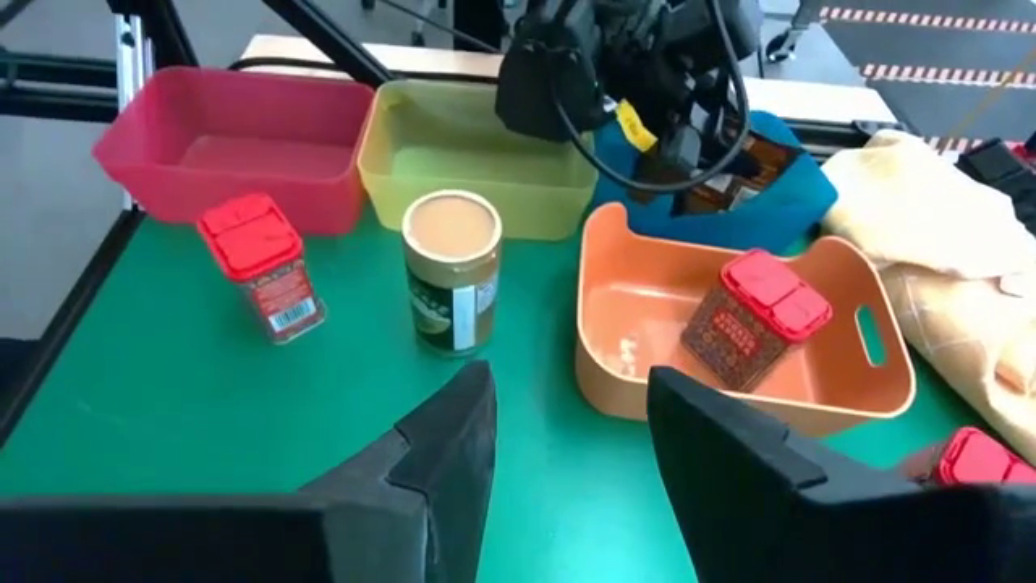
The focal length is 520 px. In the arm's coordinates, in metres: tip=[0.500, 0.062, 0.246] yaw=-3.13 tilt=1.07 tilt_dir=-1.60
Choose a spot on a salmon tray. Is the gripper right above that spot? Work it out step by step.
Salmon tray: pixel (649, 350)
Going straight down, the gripper lands: below the picture
Offset right in the picture ≈ 0.101 m
Offset up in the picture ≈ 0.169 m
Picture right, in the arm's axes = (cos(yaw), sin(yaw)) = (cos(-3.13), sin(-3.13)) = (-1.000, -0.012)
Picture up, in the arm's axes = (-sin(yaw), cos(yaw)) = (0.012, -1.000)
Move = offset right · picture right + offset up · picture up = 0.101 · (-1.000, -0.012) + 0.169 · (0.012, -1.000) = (-0.099, -0.170) m
Target = tip + move = (0.500, 0.062) + (-0.099, -0.170) = (0.401, -0.108) m
Length of the move = √((-0.099)² + (-0.170)²) = 0.197 m
Lined up (within 0.02 m)? 0.197 ≥ 0.02, so no
